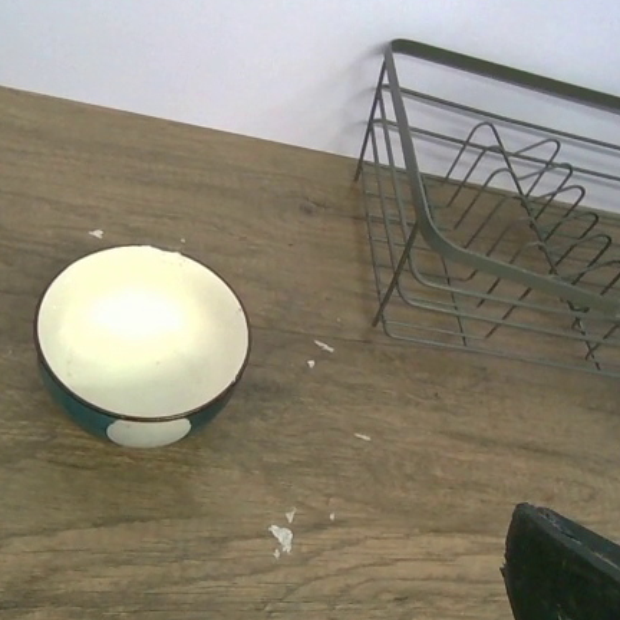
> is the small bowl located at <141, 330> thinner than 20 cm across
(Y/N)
Y
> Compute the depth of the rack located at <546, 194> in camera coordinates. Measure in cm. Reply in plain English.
It's roughly 56.9 cm from the lens.
